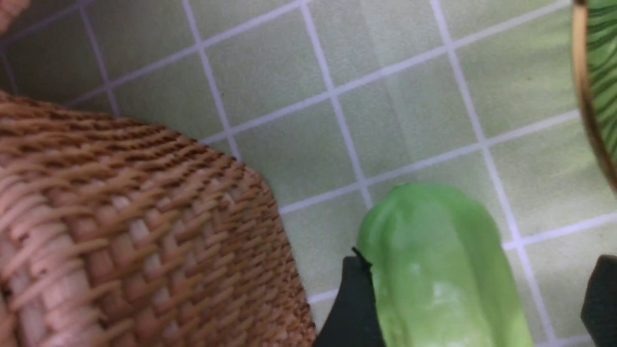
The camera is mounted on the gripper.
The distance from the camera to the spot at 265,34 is 17.9 cm.
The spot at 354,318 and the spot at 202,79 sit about 13.4 cm from each other.
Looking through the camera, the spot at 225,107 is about 18.2 cm away.
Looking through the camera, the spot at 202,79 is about 18.4 cm away.
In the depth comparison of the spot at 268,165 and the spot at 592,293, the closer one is the spot at 592,293.
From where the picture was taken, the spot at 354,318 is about 8.2 cm away.
